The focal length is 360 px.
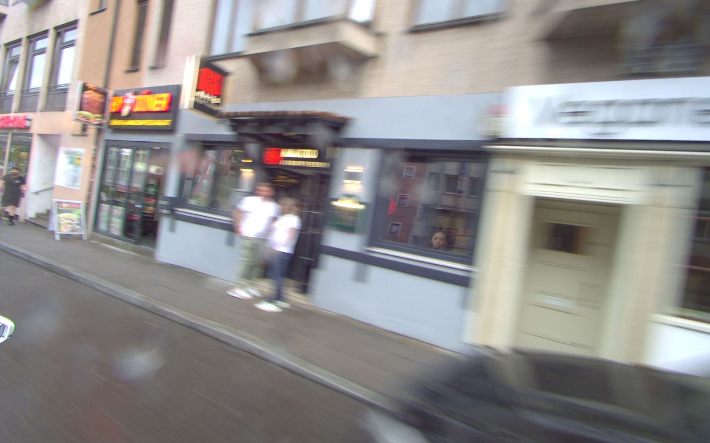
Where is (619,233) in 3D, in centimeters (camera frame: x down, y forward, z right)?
(3, 478, 344)

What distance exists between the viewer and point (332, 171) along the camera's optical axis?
5.84 metres

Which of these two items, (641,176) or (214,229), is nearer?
(641,176)

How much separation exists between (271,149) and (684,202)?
5924 millimetres

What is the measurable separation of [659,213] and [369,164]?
141 inches

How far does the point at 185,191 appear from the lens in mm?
8103

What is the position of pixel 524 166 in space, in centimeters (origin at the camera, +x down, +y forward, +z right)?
(-77, 451, 207)

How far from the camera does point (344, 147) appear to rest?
5866 mm

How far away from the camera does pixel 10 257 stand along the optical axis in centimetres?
761

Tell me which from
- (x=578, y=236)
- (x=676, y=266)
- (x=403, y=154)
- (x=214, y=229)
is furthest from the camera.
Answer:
(x=214, y=229)

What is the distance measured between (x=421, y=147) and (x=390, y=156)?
0.52 meters

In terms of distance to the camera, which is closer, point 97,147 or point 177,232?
point 177,232

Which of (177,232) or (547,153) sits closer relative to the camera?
(547,153)

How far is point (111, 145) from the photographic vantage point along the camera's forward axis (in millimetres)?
9933

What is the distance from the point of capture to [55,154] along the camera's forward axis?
1304 cm

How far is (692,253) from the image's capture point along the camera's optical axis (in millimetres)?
7554

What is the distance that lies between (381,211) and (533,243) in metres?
2.24

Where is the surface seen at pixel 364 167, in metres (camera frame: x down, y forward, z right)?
(-0.96, 5.70, 0.13)

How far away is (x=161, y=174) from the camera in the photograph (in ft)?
35.4

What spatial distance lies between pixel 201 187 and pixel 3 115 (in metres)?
12.7

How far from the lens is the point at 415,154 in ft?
17.5

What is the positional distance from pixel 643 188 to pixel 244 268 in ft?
17.7

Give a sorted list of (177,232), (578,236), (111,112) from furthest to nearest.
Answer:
(111,112), (177,232), (578,236)
